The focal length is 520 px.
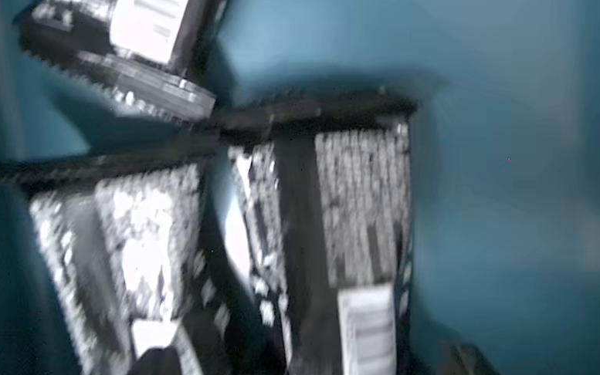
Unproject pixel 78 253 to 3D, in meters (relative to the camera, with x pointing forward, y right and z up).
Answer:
(0.127, -0.051, -0.013)

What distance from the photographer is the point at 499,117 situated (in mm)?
129

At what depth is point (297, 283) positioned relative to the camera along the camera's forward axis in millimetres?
131

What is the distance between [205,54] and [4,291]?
8.0 cm

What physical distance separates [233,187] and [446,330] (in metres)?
0.069

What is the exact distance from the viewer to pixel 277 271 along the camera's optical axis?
0.131 meters

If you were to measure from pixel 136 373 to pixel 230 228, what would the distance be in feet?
0.179

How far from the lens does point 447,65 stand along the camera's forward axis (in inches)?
4.99

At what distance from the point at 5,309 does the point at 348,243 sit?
94mm

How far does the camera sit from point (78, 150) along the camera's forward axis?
147 millimetres

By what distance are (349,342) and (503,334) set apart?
0.045 metres

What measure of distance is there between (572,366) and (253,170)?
0.101 meters

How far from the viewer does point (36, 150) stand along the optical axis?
148mm

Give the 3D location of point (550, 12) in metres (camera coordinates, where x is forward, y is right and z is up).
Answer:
(0.120, 0.062, 0.040)

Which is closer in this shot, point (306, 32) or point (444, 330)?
point (306, 32)

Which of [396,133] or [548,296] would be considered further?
[548,296]

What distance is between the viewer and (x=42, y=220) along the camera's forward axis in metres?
0.125

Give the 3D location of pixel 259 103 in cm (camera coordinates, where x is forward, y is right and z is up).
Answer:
(13.2, -1.0, 2.1)

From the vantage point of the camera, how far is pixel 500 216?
0.451 feet

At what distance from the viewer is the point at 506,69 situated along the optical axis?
0.125 metres
